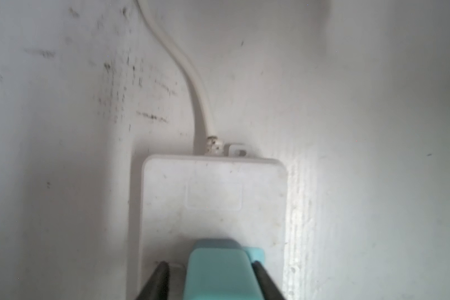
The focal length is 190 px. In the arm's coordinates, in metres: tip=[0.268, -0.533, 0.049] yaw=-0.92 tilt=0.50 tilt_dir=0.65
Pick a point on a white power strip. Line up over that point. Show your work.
White power strip: at (214, 196)
Going straight down, the gripper lands at: (207, 244)
Offset right in the picture ≈ 0.004 m
Offset up in the picture ≈ 0.035 m
Picture right, in the arm's axes = (cos(yaw), sin(yaw)) = (cos(-0.92), sin(-0.92)) = (0.606, -0.796)
Picture up, in the arm's axes = (-sin(yaw), cos(yaw)) = (0.796, 0.606)
Move = offset right * picture right + offset up * picture up = 0.004 * (0.606, -0.796) + 0.035 * (0.796, 0.606) = (0.030, 0.018) m
Goal = tip + move = (0.268, -0.533) + (0.030, 0.018) = (0.298, -0.515) m
Distance to move = sqrt(0.030^2 + 0.018^2) = 0.035 m
Already lined up (within 0.02 m)? 0.035 >= 0.02, so no
